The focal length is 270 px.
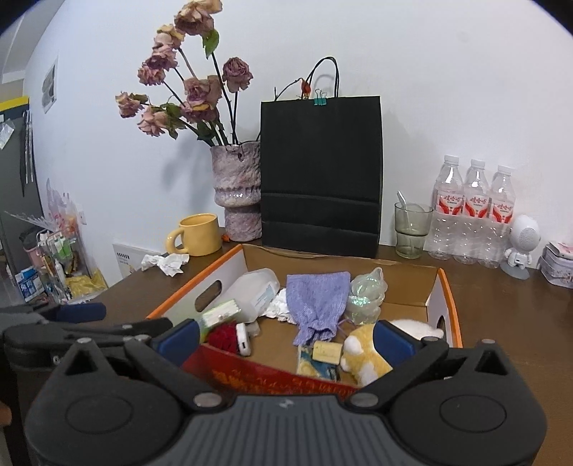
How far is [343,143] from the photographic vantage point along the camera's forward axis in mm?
460

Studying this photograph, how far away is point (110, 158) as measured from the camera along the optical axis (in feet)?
3.098

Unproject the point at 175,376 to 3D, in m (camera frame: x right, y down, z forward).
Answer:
(-0.031, 0.032, 0.063)

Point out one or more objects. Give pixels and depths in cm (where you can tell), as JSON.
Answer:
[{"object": "crumpled white tissue", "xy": [166, 264], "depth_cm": 53.5}, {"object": "glass", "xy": [412, 229]}, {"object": "yellow plush toy", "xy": [363, 355], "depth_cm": 24.4}, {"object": "purple knit pouch", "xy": [317, 305], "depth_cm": 35.3}]

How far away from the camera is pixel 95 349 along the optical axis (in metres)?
0.067

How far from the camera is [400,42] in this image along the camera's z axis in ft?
1.301

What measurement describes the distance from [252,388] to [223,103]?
62.7 centimetres

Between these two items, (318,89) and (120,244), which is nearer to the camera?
(318,89)

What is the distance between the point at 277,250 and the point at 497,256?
0.496 metres

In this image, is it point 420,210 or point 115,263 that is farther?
point 115,263

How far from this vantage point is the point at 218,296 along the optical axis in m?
0.400

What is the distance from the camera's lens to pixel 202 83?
0.413m

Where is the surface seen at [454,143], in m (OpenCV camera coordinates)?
(0.359, -0.247, 0.454)

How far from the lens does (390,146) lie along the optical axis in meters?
0.521

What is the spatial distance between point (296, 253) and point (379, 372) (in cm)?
24.4

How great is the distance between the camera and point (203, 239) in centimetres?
58.6

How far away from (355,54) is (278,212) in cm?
41.2

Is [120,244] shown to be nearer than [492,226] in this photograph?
No
